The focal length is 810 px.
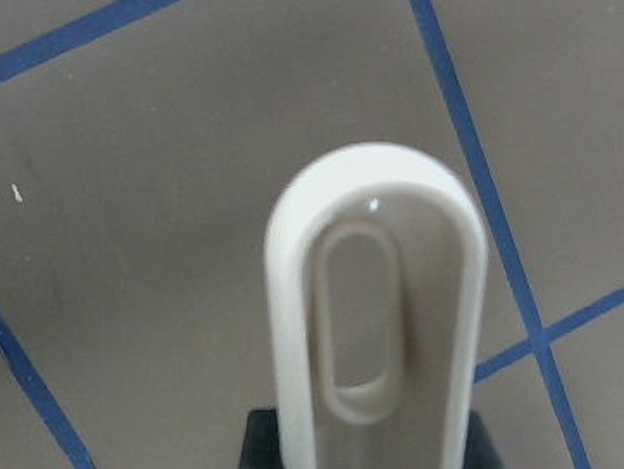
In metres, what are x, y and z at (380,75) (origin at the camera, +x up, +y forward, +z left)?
(0.074, 0.374, -0.031)

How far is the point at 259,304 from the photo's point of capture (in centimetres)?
38.9

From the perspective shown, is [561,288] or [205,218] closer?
[205,218]

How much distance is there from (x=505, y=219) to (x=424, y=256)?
298 mm

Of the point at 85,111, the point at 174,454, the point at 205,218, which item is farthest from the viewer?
the point at 174,454

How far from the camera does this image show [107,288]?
36.8 cm

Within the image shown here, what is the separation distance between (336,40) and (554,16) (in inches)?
4.28

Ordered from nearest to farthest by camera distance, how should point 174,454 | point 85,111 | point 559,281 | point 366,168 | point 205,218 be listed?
1. point 366,168
2. point 85,111
3. point 205,218
4. point 174,454
5. point 559,281

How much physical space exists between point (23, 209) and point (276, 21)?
5.41 inches

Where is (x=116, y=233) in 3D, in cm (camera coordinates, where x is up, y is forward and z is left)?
(0.0, 36.2, 8.8)

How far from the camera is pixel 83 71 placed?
0.34 metres

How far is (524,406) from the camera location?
0.45 m

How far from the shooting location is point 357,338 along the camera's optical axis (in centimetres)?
40.5

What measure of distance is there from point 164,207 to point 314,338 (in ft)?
0.79

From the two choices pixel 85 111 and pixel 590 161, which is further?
pixel 590 161

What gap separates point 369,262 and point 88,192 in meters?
0.14

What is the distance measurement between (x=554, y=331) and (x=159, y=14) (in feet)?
0.86

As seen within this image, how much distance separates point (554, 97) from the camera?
400 mm

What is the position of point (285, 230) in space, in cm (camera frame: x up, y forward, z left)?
(0.1, 11.5, 0.4)

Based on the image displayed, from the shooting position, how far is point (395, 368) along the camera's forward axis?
139 mm

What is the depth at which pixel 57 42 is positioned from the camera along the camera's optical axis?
0.34 metres

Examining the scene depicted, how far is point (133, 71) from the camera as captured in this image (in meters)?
0.34

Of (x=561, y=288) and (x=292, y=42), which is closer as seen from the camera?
(x=292, y=42)
